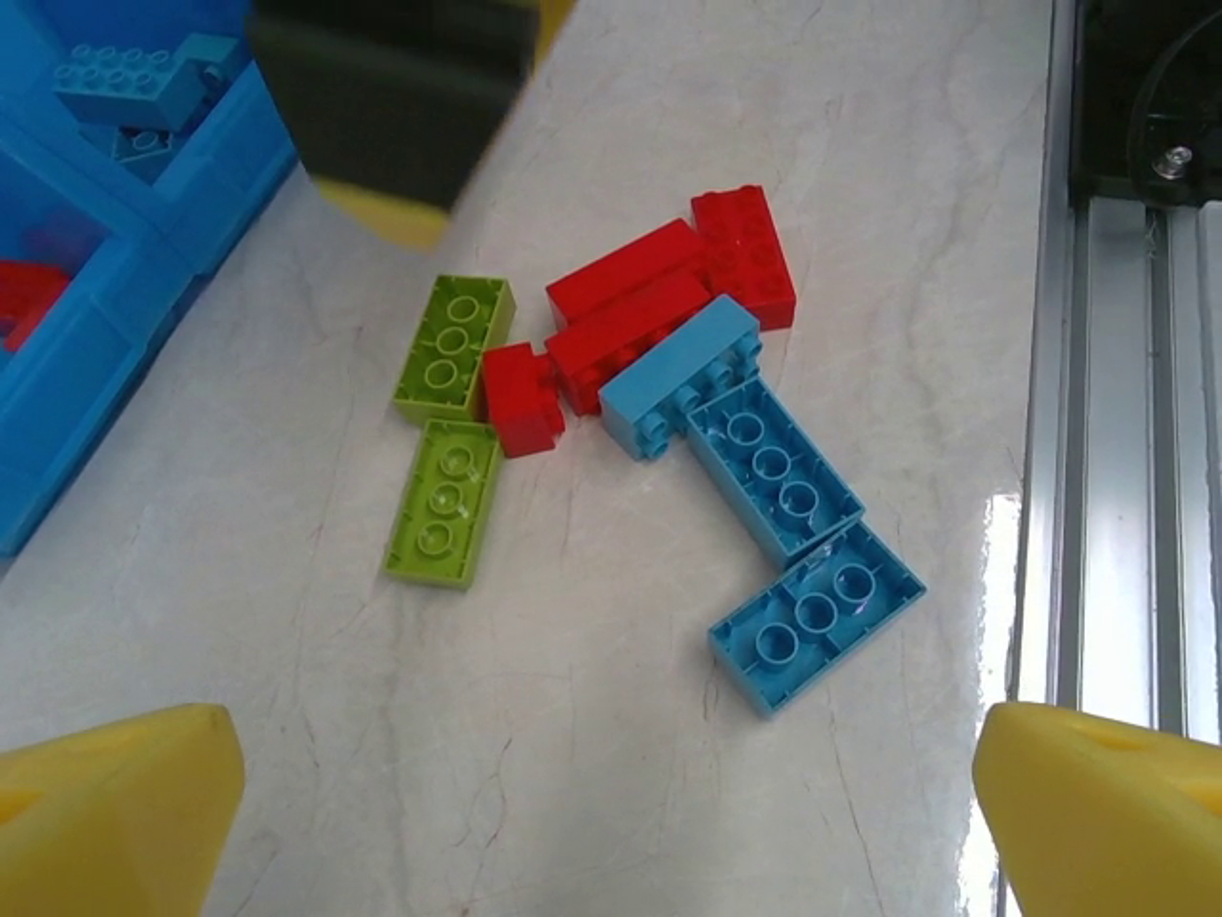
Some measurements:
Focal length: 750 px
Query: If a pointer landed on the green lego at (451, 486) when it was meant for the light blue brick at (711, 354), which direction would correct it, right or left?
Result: right
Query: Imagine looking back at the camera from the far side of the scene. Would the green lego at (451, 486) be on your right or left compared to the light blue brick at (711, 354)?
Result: right
